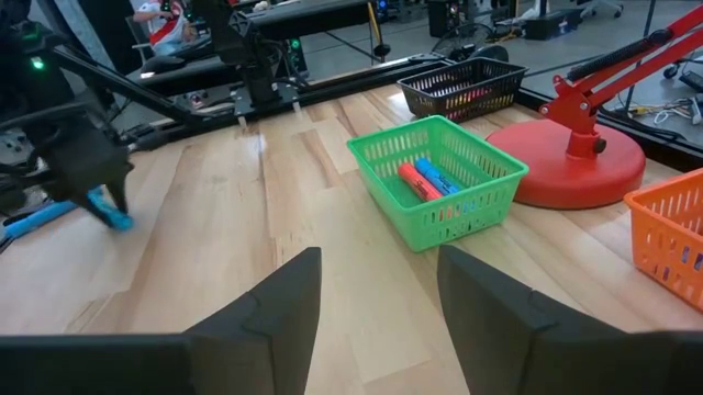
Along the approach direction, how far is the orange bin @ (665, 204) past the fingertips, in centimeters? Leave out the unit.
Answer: 13.2
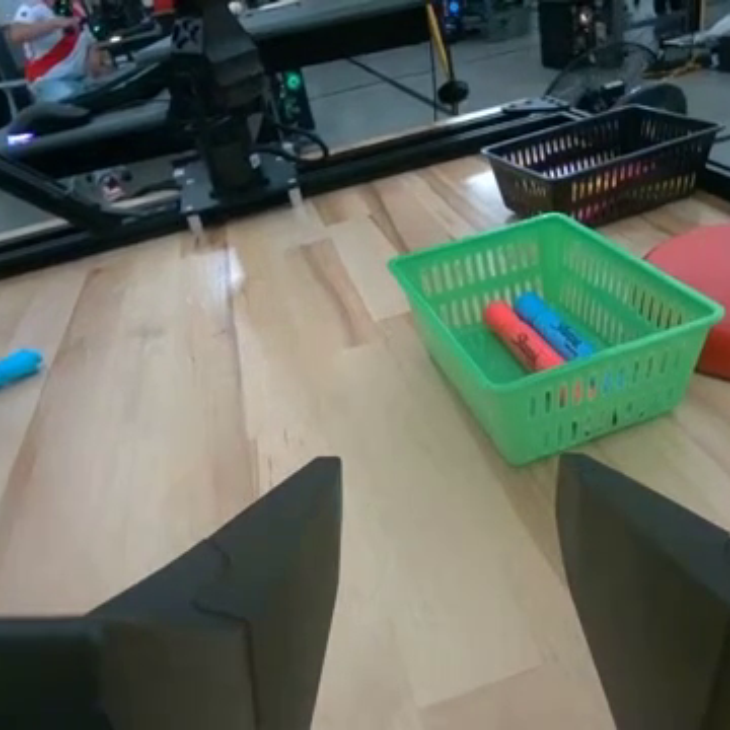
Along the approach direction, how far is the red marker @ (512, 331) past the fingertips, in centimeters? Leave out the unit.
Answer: 26.0
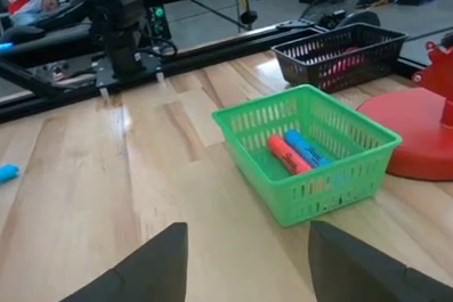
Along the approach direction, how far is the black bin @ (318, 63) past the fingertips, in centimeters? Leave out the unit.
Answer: 40.2
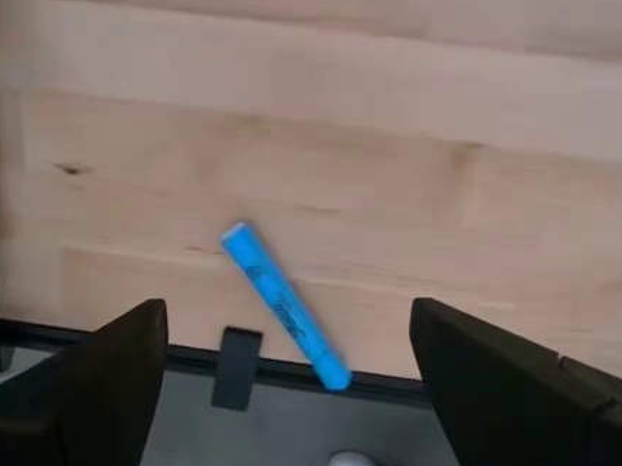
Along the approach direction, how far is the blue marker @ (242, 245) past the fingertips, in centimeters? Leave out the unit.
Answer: 16.4
